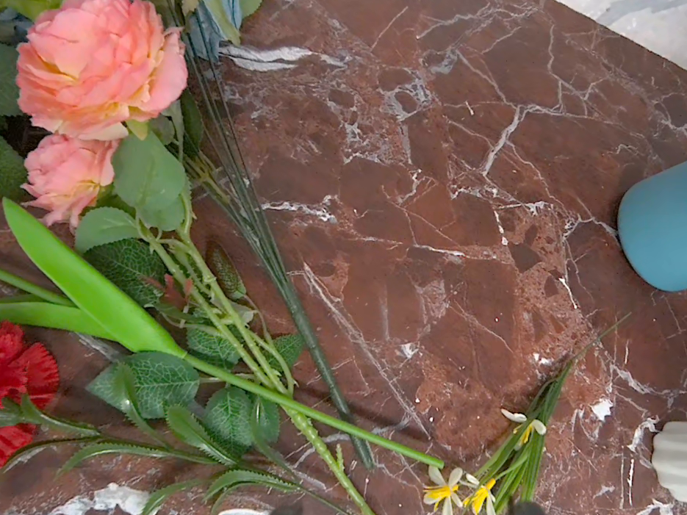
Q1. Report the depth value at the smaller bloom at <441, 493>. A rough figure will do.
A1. 12 in.

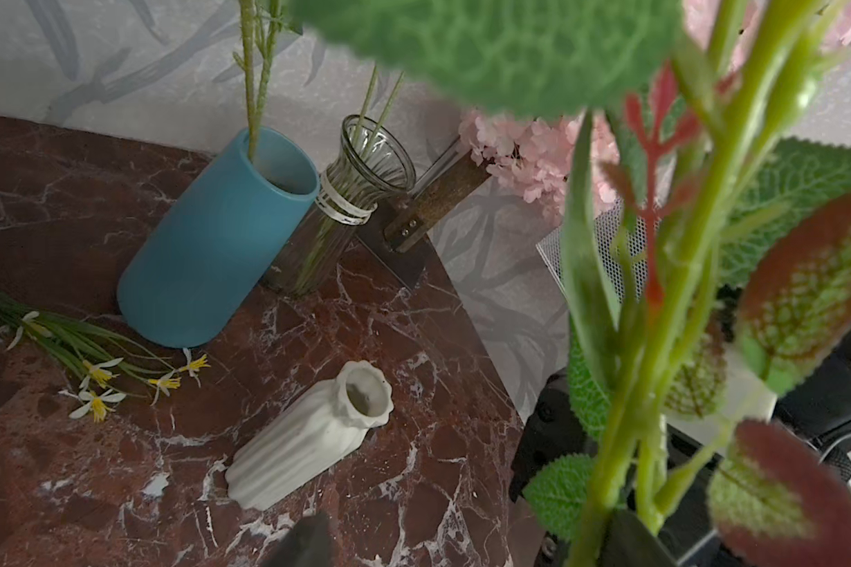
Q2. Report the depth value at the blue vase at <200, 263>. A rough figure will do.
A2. 15 in.

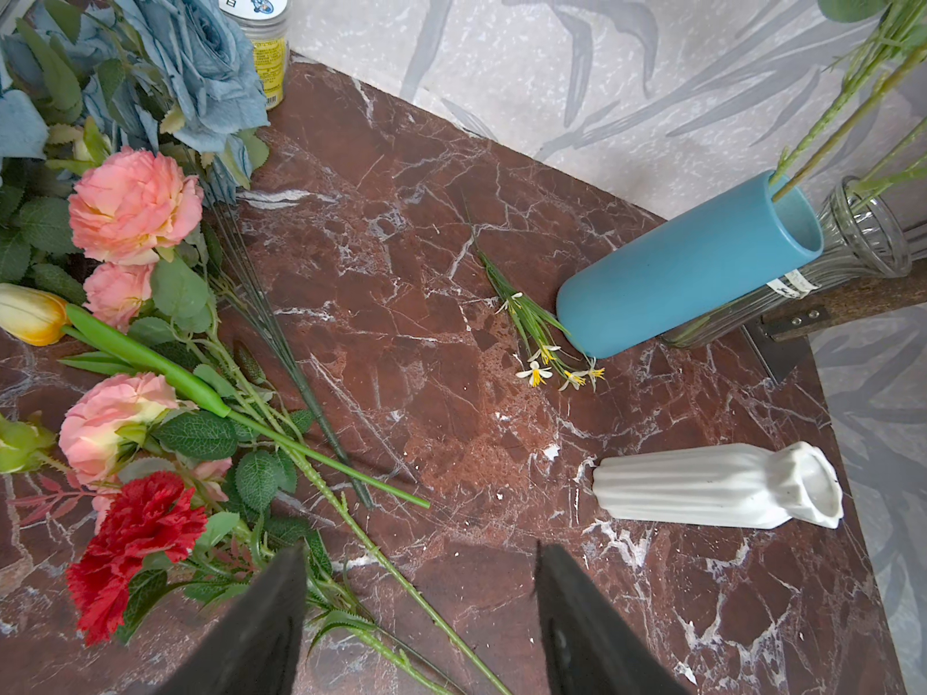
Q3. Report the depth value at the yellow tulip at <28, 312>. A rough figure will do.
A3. 10 in.

